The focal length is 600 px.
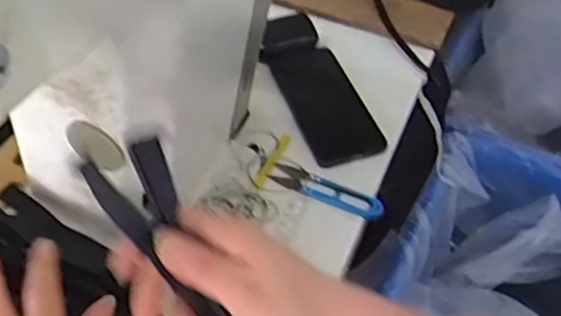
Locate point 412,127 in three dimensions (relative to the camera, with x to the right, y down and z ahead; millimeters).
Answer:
(145, -34, 670)

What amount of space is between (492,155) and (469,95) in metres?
0.19

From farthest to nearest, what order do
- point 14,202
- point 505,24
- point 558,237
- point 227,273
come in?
1. point 505,24
2. point 558,237
3. point 14,202
4. point 227,273

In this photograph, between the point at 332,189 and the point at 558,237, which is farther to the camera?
the point at 558,237

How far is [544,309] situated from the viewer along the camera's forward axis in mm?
846

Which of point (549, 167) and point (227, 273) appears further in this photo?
point (549, 167)

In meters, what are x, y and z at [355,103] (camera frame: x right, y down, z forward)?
(0.081, -0.059, 0.660)

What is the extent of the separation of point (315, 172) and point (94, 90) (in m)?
0.28

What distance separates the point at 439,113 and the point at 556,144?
0.41m

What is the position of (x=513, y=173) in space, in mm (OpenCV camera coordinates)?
(329, 22, 866)

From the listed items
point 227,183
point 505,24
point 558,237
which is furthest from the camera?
point 505,24

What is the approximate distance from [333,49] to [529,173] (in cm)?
35.8

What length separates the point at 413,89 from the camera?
0.69 metres

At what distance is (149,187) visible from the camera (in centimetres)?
32.1

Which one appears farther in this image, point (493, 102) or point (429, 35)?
point (493, 102)

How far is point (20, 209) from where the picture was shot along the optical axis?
527mm

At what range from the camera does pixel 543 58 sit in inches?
37.67

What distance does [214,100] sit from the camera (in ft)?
1.85

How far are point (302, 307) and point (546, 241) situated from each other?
56.9 centimetres

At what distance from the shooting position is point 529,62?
3.195 ft

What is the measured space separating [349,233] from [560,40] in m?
0.57

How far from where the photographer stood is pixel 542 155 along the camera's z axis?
0.85 m

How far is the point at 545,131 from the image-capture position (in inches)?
38.99
